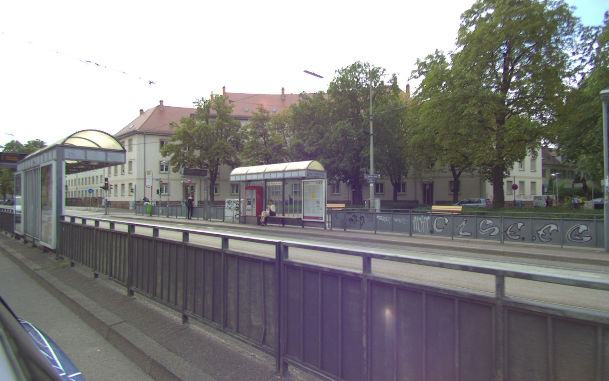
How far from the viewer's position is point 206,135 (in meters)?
37.9

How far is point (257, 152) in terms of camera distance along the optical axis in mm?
33784

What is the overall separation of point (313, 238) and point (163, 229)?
332 inches

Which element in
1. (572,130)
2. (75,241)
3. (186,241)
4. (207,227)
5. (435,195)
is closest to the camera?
(75,241)

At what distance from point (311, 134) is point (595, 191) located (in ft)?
165

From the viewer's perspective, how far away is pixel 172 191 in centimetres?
4465

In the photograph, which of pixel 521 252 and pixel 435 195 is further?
pixel 435 195

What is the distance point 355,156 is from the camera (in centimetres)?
2926

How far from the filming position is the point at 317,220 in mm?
14192

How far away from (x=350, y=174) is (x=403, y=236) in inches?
604

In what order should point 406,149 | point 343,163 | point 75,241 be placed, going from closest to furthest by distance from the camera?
point 75,241 → point 406,149 → point 343,163

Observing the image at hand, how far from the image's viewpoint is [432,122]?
22798 mm

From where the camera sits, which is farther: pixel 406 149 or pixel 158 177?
pixel 158 177

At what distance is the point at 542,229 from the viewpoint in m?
9.10

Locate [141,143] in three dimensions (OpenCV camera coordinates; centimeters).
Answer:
(-2143, -614, 4300)

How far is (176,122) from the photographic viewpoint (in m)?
47.2

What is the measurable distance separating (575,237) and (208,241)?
35.9ft

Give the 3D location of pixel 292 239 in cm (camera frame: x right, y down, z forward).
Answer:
(-27, 175, 1134)

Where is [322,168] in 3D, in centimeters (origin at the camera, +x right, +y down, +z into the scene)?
(97, -88, 1388)

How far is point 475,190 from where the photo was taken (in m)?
38.0

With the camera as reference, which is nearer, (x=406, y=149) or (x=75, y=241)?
(x=75, y=241)

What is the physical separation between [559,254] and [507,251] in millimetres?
1011

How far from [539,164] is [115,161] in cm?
5071
